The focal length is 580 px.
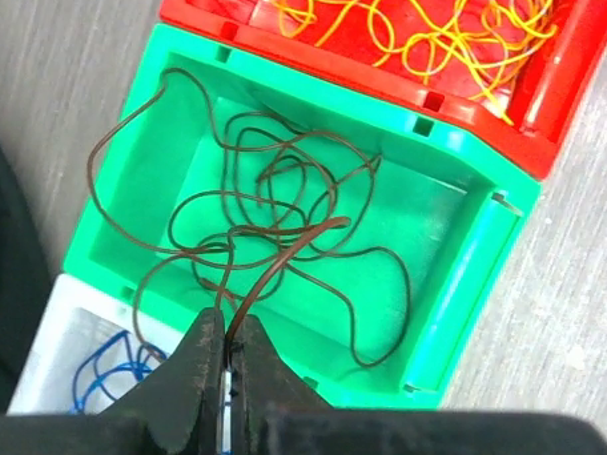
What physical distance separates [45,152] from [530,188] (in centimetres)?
27.0

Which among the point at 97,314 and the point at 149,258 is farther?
the point at 149,258

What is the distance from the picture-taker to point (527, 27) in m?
0.266

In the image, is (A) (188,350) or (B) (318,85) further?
(B) (318,85)

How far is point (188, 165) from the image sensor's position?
1.048 ft

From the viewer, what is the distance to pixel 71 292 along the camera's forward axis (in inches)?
9.92

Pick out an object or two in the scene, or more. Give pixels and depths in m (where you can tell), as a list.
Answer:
- brown cable (296, 246)
- green bin (470, 249): 0.260 m

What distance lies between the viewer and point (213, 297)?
0.936ft

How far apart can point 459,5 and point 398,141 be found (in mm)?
87

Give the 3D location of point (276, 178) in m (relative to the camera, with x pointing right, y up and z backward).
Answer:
(-0.016, 0.026, -0.316)

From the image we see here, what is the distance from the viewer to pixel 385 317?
1.000ft

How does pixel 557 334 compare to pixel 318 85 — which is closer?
pixel 318 85

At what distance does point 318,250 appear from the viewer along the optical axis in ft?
1.006

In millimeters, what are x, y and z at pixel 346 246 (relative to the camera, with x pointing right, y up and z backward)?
(22, -10, -309)

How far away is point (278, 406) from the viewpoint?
0.083 meters

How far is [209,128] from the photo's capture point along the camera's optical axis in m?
0.322

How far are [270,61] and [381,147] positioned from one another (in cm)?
6.8

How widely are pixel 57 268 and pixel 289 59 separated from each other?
0.199m
